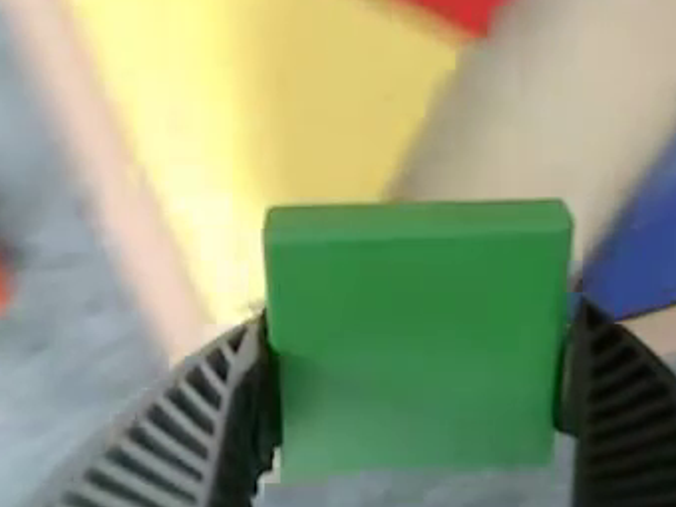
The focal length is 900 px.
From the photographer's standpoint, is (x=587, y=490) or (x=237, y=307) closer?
(x=587, y=490)

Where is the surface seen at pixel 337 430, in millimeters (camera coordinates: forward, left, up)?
(122, 0, -24)

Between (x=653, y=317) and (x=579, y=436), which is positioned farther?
(x=653, y=317)

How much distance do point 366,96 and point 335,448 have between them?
0.051 metres

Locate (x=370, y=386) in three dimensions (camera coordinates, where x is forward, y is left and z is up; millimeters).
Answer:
(118, -4, -17)

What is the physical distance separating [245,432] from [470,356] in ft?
0.099

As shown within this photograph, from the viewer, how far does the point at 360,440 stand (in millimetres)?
122

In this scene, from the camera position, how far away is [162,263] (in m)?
0.145

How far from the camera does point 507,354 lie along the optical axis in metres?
0.114

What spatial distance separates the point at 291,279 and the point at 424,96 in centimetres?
3.9

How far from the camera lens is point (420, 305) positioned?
111 millimetres

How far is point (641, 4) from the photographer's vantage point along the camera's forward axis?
0.132 meters

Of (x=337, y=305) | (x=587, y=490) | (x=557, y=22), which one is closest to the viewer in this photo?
(x=587, y=490)

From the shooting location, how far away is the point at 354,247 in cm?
10.7

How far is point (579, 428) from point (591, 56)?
62 millimetres

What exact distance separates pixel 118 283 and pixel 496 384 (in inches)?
2.79

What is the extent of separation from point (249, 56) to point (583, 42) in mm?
50

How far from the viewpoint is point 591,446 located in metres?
0.096

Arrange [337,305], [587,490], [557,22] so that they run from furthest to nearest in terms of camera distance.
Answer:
[557,22] > [337,305] > [587,490]

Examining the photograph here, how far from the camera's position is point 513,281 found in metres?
0.109

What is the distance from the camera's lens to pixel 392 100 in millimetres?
132

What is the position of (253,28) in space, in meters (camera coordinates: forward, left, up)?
(0.128, 0.012, 0.032)

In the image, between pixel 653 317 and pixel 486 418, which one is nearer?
pixel 486 418
